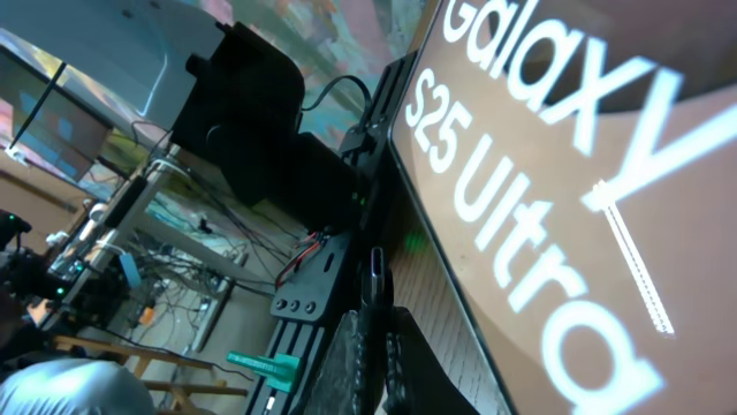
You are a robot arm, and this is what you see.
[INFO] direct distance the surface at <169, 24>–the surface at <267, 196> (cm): 12
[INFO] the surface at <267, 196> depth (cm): 26
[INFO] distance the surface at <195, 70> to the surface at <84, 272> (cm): 114
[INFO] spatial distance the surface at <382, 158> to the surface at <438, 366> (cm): 26
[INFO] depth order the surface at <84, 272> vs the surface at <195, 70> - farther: surface at <84, 272>
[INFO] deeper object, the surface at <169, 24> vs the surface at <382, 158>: surface at <382, 158>
